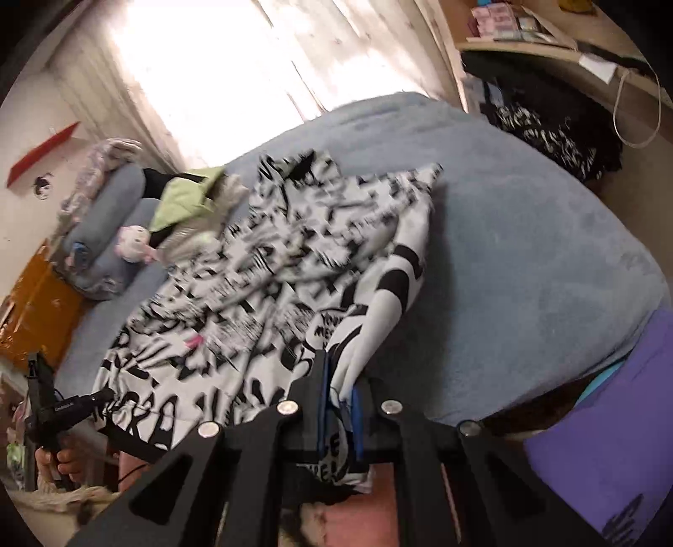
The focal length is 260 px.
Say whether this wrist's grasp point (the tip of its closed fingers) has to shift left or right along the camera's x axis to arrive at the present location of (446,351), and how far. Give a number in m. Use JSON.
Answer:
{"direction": "right", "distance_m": 0.117}

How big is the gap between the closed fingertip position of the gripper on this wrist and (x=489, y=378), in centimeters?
18.1

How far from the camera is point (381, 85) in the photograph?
115.2cm

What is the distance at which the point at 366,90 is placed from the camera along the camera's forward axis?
1.18 metres

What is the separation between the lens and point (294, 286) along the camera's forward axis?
1.333ft

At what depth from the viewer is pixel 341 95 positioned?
3.941 feet

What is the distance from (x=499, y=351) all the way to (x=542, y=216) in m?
0.26

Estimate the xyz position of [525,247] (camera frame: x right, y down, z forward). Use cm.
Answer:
(26.8, -6.0, 29.4)

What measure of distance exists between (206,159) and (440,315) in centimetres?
175.4

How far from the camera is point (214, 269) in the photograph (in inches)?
22.19

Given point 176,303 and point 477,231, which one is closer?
point 477,231

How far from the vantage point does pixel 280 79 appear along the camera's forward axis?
1111mm

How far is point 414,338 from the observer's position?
282 millimetres

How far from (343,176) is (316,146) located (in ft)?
1.23

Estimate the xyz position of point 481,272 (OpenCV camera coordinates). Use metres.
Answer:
(0.190, -0.023, 0.301)

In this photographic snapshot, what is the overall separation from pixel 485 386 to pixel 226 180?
2.946 feet

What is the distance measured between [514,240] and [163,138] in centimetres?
192.9

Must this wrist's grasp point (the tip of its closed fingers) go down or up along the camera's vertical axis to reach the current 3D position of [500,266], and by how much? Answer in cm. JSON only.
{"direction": "up", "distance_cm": 6.6}

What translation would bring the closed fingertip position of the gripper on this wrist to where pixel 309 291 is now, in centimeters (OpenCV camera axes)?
(-4.0, -3.3, 24.8)

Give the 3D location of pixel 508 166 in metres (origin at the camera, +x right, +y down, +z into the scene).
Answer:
(0.377, -0.269, 0.429)

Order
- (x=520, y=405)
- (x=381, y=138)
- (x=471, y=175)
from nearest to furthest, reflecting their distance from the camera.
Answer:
(x=520, y=405) → (x=471, y=175) → (x=381, y=138)

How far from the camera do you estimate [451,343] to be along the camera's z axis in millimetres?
258

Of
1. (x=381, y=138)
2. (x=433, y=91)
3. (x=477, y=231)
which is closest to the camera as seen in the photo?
(x=477, y=231)

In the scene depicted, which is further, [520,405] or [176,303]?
[176,303]

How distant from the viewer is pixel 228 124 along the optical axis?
4.223ft

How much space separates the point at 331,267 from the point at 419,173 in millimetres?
295
